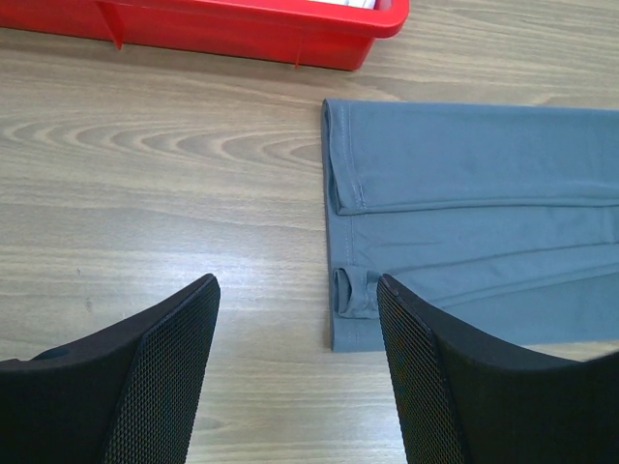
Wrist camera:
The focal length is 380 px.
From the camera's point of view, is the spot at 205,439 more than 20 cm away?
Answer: yep
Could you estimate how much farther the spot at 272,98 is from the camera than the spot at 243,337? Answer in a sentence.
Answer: Subtracting the depth of the spot at 243,337 from that of the spot at 272,98 gives 4.4 cm.
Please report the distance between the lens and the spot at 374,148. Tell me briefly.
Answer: The scene depth at the spot at 374,148 is 32.6 cm.
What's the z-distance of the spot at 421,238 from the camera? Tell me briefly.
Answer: The scene depth at the spot at 421,238 is 31.6 cm.
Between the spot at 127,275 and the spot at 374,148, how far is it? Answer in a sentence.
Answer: Going straight from the spot at 374,148 to the spot at 127,275 covers 22.3 cm.
